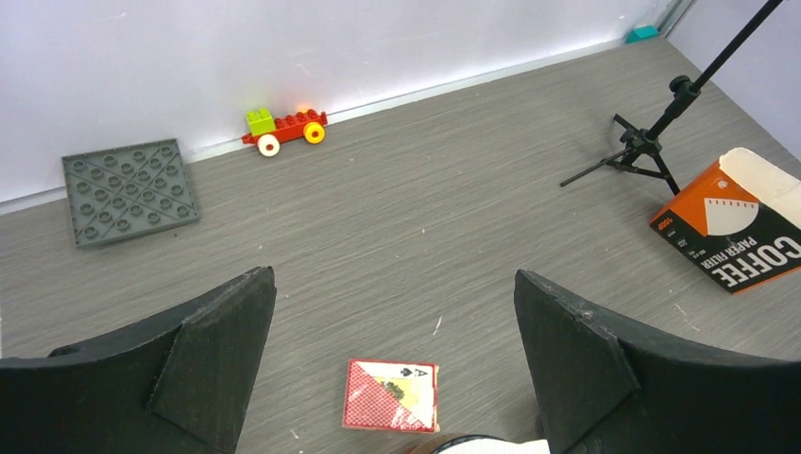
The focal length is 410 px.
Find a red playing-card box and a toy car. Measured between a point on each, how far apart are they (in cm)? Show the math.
Red playing-card box: pixel (390, 388), depth ≈ 41.3 cm
Toy car: pixel (276, 131), depth ≈ 55.3 cm
Difference in the image plane ≈ 33.3 cm
Depth difference = 55.3 − 41.3 = 14.0 cm
Total distance = √(difference in the image plane² + depth difference²) = √(33.3² + 14.0²) = 36.1 cm
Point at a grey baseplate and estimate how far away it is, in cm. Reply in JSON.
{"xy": [128, 191], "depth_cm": 49.0}
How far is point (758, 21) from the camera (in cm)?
40.2
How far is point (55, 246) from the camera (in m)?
0.470
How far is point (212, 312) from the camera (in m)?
0.100
